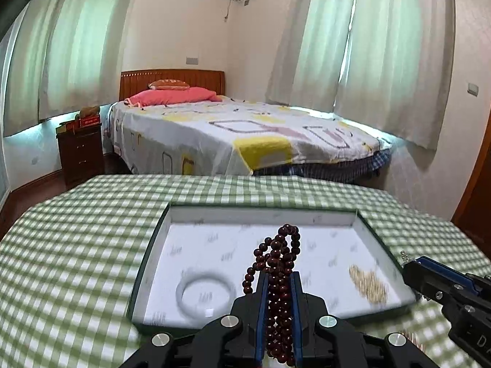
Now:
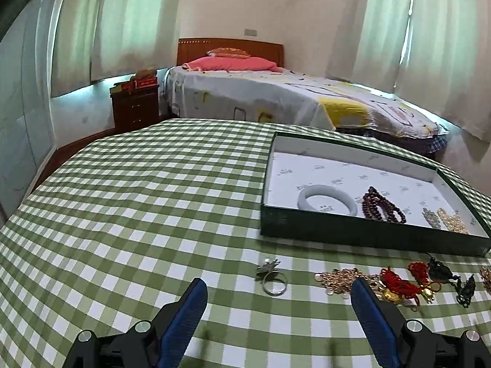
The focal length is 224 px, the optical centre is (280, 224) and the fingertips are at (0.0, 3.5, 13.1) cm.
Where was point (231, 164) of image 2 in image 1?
[128, 246]
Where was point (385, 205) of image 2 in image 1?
[266, 286]
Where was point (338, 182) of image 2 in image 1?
[227, 258]
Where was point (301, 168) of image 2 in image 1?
[193, 243]
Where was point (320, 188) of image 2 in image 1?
[201, 274]
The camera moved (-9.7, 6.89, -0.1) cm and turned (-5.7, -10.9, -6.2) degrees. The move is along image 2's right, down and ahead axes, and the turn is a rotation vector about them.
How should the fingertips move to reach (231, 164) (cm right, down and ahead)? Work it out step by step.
Match in image 1: (128, 246)
Lens distortion: too large to triangulate
Depth ≈ 30.9 cm
Right of the camera ≈ -7.0 cm
Down from the camera ≈ -8.5 cm
Offset = (right, down, depth) - fingertips = (-7.0, -8.5, 30.9) - (0.0, 3.5, 13.1) = (-7.0, -12.0, 17.8) cm
Between the fingers? no
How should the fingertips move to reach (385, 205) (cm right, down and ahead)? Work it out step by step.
Match in image 1: (266, 286)
Lens distortion: too large to triangulate
Depth ≈ 26.6 cm
Right of the camera ≈ 13.5 cm
Down from the camera ≈ -2.4 cm
Offset = (right, down, depth) - fingertips = (13.5, -2.4, 26.6) - (0.0, 3.5, 13.1) = (13.5, -5.9, 13.5) cm
Between the fingers? no
